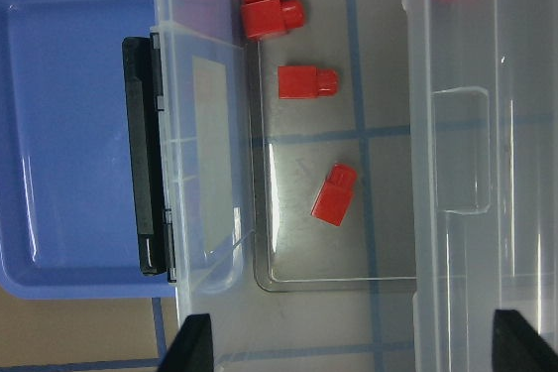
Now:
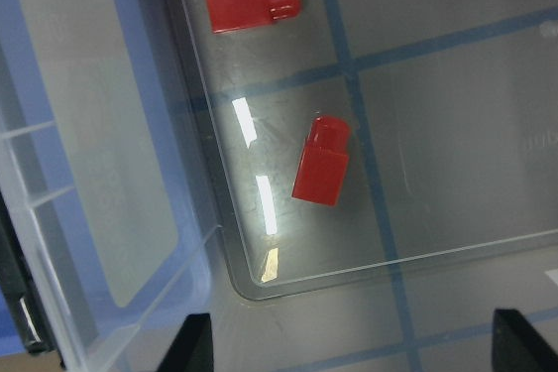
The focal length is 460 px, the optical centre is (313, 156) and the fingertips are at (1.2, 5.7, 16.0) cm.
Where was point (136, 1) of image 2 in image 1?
[234, 71]
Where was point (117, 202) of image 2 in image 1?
[212, 192]
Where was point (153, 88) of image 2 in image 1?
[234, 127]
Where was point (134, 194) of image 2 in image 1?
[219, 191]
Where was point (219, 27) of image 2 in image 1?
[283, 95]
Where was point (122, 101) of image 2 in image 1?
[221, 133]
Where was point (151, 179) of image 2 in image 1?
[226, 184]
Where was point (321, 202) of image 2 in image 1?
[331, 223]
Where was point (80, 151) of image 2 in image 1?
[203, 157]
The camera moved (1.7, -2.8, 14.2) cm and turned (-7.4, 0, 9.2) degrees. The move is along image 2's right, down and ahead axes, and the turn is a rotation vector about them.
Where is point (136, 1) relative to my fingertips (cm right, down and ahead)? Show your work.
Same point in image 1: (234, 71)
Lens distortion: small
With the camera's turn undone = (234, 71) rotated by (7.4, 0, -9.2) degrees = (214, 22)
Parallax in x = 214 - 136 = 78 px
Pixels from centre = 214 - 313 = -99 px
Depth = (focal length * move right - pixels from centre * move ahead) / parallax = (460 * 1.7 - (-99) * 14.2) / 78 = (782 - (-1405.8)) / 78 = 2187.8 / 78 = 28.0 cm
Right of the camera = (x - centre x) * depth / focal length = (136 - 313) * 28.0 / 460 = -10.8 cm
Down from the camera = (y - centre y) * depth / focal length = (1 - 156) * 28.0 / 460 = -9.4 cm
Offset = (right, down, depth) - fingertips = (-10.8, -9.4, 28.0) - (1.2, 5.7, 16.0) = (-12.0, -15.1, 12.0) cm
Between the fingers? no
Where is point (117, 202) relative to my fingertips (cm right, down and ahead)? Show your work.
Same point in image 1: (212, 192)
Lens distortion: small
With the camera's turn undone = (212, 192) rotated by (7.4, 0, -9.2) degrees = (215, 148)
Parallax in x = 215 - 117 = 98 px
Pixels from centre = 215 - 313 = -98 px
Depth = (focal length * move right - pixels from centre * move ahead) / parallax = (460 * 1.7 - (-98) * 14.2) / 98 = (782 - (-1391.6)) / 98 = 2173.6 / 98 = 22.2 cm
Right of the camera = (x - centre x) * depth / focal length = (117 - 313) * 22.2 / 460 = -9.5 cm
Down from the camera = (y - centre y) * depth / focal length = (202 - 156) * 22.2 / 460 = 2.2 cm
Offset = (right, down, depth) - fingertips = (-9.5, 2.2, 22.2) - (1.2, 5.7, 16.0) = (-10.7, -3.5, 6.2) cm
Between the fingers? no
